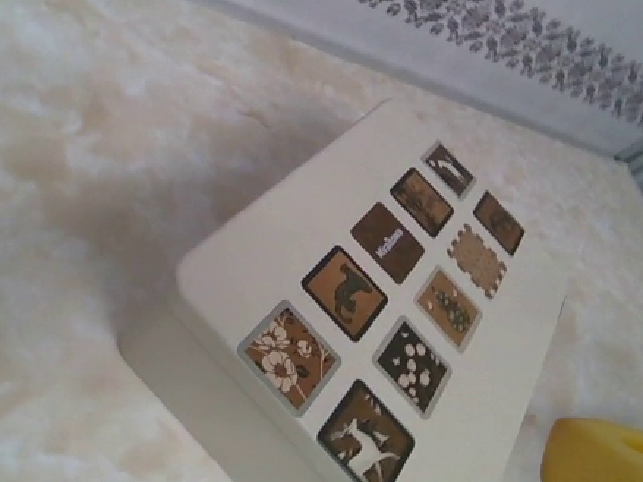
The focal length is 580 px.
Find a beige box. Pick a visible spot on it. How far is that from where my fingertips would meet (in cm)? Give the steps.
Where the fingertips would meet: pixel (257, 445), depth ≈ 9.4 cm
Beige box: pixel (347, 343), depth ≈ 26.8 cm
Ahead = object depth - fingertip depth = 26.8 - 9.4 = 17.4 cm
Right of the fingertips ≈ 4.3 cm
Down from the fingertips ≈ 1.6 cm
Distance = √(ahead² + right² + down²) = √(17.4² + 4.3² + 1.6²) = 18.0 cm
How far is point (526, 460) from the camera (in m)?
0.406
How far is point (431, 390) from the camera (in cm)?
27.8
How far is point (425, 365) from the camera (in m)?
0.285
